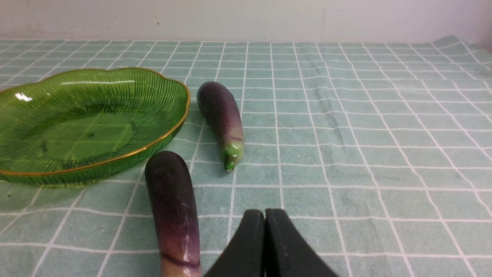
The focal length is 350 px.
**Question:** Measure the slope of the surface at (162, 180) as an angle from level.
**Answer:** 21 degrees

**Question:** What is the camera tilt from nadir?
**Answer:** 57 degrees

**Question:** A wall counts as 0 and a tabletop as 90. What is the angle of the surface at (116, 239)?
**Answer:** 90 degrees

